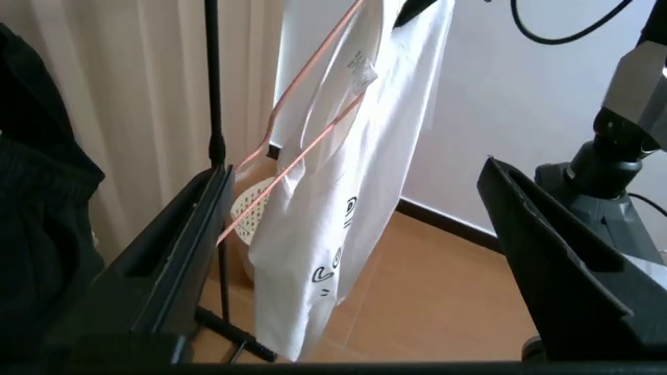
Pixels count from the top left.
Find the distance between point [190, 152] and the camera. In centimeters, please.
approximately 117.4 centimeters
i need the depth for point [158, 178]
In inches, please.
approximately 42.7 inches
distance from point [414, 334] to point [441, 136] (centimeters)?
approximately 77.7 centimeters
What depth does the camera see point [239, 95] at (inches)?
approximately 52.0 inches
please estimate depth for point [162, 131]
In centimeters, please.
approximately 100.0 centimeters
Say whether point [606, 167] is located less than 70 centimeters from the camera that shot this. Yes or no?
yes
